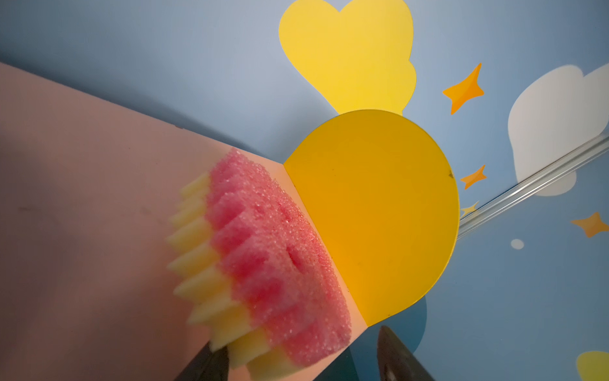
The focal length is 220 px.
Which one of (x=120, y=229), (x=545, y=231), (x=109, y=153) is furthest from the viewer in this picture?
(x=545, y=231)

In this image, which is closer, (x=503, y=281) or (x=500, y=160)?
(x=500, y=160)

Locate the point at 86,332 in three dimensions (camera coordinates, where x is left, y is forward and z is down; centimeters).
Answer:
(8.2, 7.6, 4.9)

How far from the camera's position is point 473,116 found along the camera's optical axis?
0.41m

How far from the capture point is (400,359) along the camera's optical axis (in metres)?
0.07

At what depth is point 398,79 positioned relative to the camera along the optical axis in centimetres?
33.2

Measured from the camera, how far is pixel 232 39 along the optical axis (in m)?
0.26

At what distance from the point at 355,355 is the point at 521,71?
82.2 centimetres

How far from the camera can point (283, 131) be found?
350 millimetres

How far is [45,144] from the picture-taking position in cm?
10.8

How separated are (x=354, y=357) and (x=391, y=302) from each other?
708 mm

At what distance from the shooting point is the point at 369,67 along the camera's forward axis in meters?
0.31

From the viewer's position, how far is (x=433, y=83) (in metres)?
0.35

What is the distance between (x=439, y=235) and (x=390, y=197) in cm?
4.9

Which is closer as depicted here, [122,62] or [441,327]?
[122,62]

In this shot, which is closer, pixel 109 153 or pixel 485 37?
pixel 109 153

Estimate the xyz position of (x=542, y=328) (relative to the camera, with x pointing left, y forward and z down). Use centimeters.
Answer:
(-57.9, 50.5, 31.1)

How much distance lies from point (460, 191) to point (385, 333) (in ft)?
1.99

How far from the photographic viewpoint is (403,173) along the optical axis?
0.654 feet

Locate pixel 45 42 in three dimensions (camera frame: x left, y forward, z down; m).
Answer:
(0.253, 0.226, -0.135)

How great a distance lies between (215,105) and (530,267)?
0.81 meters

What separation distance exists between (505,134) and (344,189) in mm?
445

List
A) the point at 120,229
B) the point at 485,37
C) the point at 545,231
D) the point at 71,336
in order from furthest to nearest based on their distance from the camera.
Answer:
1. the point at 545,231
2. the point at 485,37
3. the point at 120,229
4. the point at 71,336
